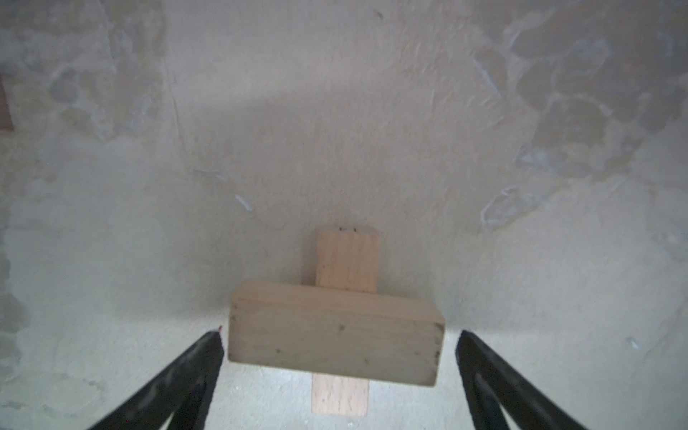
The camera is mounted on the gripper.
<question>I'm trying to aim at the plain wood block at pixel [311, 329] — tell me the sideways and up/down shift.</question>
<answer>9 mm left; 16 mm up</answer>
